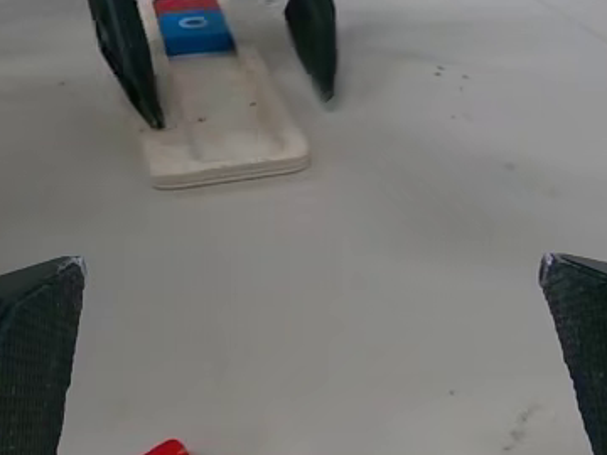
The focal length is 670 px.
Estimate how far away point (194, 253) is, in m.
0.212
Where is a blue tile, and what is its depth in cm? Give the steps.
Pixel: (196, 36)
Opposite edges: (162, 35), (227, 29)
Size in pixels = √((227 - 162)² + (35 - 29)²) = 65 px
Actual size ≈ 3.2 cm
Depth = focal length · actual size / size in pixels = 670 · 3.2 / 65 = 33.0 cm
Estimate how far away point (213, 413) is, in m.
0.167
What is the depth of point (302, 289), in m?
0.198
